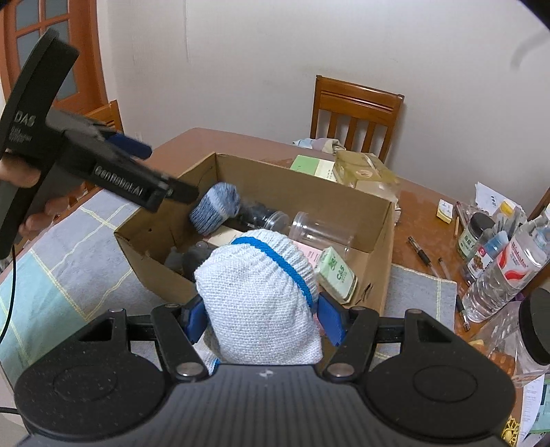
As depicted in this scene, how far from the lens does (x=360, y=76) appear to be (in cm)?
88.0

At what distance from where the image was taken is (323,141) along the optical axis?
972 millimetres

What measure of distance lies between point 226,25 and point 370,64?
28.46 inches

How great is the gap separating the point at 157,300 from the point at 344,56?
3.640ft

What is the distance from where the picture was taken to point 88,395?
0.038 metres

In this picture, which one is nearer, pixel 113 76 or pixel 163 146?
pixel 163 146

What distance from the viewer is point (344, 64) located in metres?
0.875

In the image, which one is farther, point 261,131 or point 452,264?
point 261,131

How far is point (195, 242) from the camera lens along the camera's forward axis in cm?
39.1

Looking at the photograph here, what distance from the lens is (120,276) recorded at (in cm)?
34.0

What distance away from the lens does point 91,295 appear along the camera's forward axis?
0.311 meters

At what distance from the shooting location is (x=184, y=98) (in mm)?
1331

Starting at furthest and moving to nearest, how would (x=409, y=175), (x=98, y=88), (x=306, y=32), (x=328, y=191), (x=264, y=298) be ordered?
(x=98, y=88) → (x=409, y=175) → (x=306, y=32) → (x=328, y=191) → (x=264, y=298)

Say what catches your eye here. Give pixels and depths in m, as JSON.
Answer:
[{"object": "checked cloth", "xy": [69, 248], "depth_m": 0.372}]

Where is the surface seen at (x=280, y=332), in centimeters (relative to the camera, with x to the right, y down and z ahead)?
(0.7, 4.3, 10.8)

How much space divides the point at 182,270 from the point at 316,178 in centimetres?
21.7

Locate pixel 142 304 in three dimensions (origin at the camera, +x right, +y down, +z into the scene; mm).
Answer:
(-168, 93, 310)

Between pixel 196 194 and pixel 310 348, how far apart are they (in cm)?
15.7
